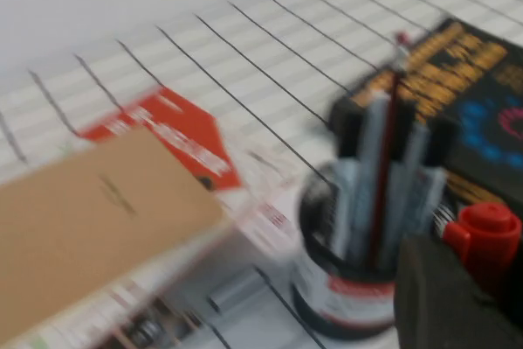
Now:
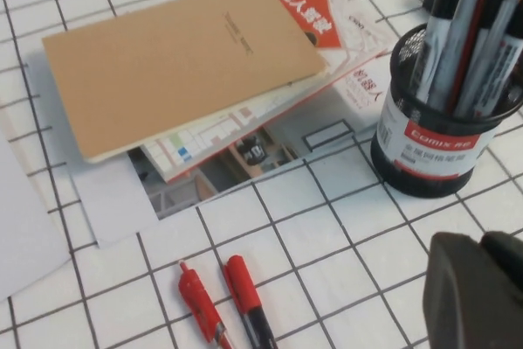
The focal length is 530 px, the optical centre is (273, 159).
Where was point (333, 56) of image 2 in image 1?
[233, 197]
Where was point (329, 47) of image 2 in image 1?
[227, 188]
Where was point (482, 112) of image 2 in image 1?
hidden
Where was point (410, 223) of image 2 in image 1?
out of view
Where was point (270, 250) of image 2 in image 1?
out of view
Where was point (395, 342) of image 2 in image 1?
out of view
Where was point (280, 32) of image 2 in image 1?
[171, 179]
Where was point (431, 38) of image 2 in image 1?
[339, 179]
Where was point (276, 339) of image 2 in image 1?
out of view
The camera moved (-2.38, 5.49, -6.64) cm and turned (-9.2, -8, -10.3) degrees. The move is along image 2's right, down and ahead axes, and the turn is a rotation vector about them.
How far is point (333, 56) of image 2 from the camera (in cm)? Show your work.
In image 1: (233, 197)
Lens distortion: small
With the camera's turn undone = (233, 197) rotated by (9.2, 8, 10.3) degrees = (308, 111)
Parallax in y = 111 - 56 = 55 px
Pixels from centre = 111 - 159 = -48 px
Depth = (focal length · move down - pixels from centre · move ahead) / parallax = (530 · 5.49 - (-48) · (-6.64)) / 55 = (2909.7 - 318.72) / 55 = 2590.98 / 55 = 47.1 cm
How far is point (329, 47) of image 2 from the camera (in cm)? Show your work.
In image 1: (227, 188)
Lens distortion: small
With the camera's turn undone = (227, 188) rotated by (9.2, 8, 10.3) degrees = (304, 101)
Parallax in y = 101 - 47 = 54 px
Pixels from centre = 101 - 159 = -58 px
Depth = (focal length · move down - pixels from centre · move ahead) / parallax = (530 · 5.49 - (-58) · (-6.64)) / 54 = (2909.7 - 385.12) / 54 = 2524.58 / 54 = 46.8 cm
